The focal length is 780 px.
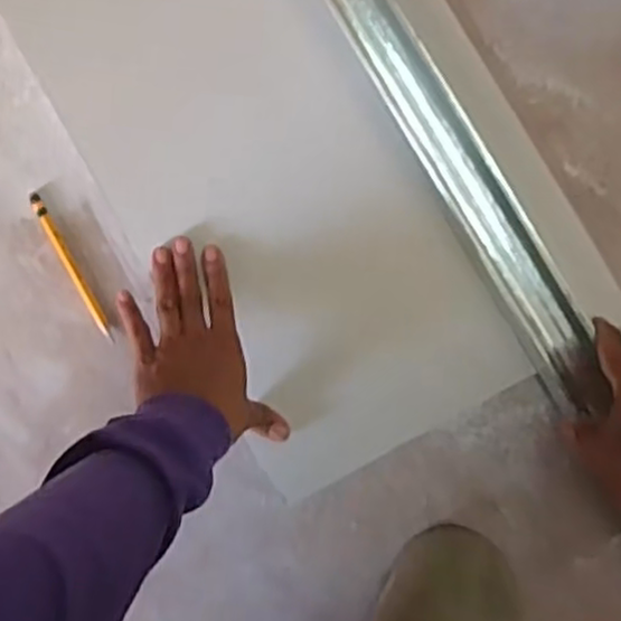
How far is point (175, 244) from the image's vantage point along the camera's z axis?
627mm

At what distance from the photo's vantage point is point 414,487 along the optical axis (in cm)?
66.8

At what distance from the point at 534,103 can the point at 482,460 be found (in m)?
0.29

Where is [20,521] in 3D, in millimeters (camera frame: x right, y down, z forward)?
(-143, 104, 371)

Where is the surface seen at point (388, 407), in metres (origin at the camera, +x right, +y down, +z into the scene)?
(0.060, 0.078, 0.658)

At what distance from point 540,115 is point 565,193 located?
0.213 feet

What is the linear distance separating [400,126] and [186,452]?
0.31m

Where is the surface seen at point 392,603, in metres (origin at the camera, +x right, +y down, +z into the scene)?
(0.058, 0.224, 0.631)

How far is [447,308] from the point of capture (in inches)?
25.61

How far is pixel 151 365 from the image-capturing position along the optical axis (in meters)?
0.58

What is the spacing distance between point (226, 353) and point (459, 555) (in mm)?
240

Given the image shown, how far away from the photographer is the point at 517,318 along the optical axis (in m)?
0.66

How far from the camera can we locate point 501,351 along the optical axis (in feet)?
2.16

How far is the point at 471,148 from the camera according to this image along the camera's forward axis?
0.63m

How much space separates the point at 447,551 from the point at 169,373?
259 mm

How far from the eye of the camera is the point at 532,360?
26.00 inches

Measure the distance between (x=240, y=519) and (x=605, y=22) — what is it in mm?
500

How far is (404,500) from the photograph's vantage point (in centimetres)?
66.8
